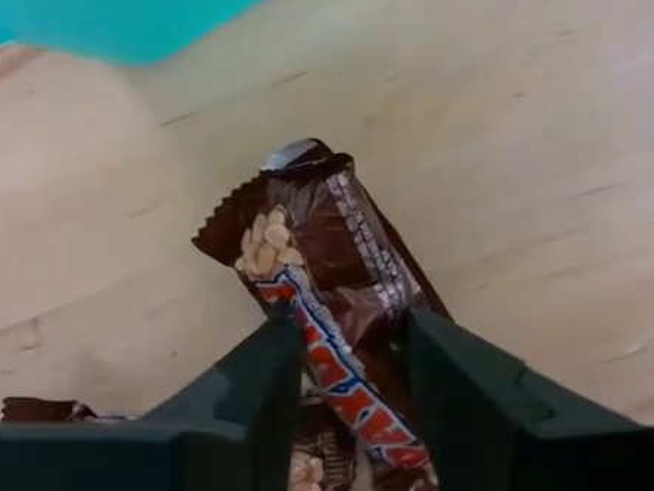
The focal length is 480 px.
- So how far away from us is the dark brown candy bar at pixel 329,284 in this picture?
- 10.4 centimeters, roughly.
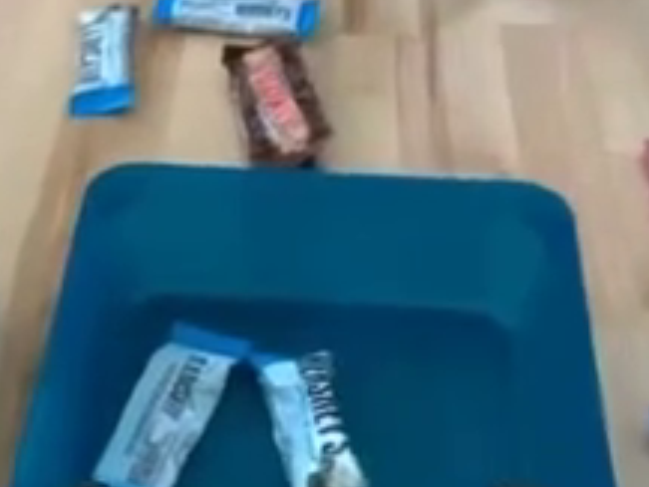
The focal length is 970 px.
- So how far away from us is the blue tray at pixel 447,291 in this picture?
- 41.8 centimeters, roughly.
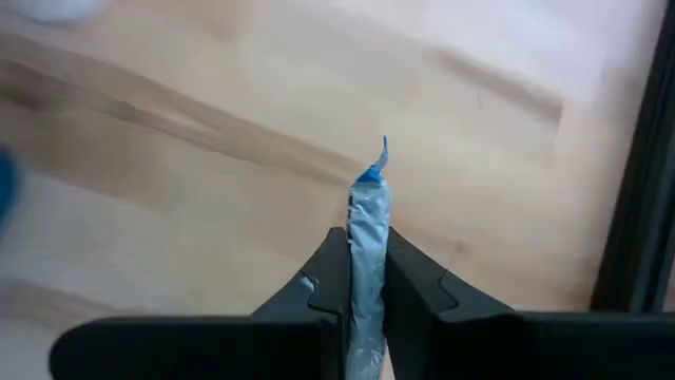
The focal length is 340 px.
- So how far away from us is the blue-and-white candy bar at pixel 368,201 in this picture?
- 9.3 centimeters, roughly.
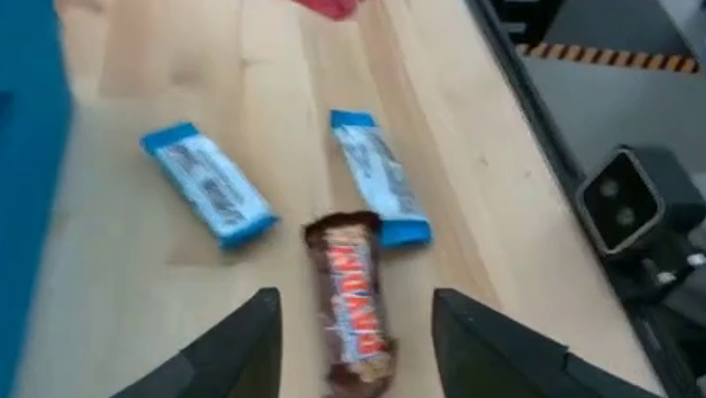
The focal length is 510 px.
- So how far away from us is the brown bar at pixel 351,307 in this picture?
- 21.6 centimeters, roughly.
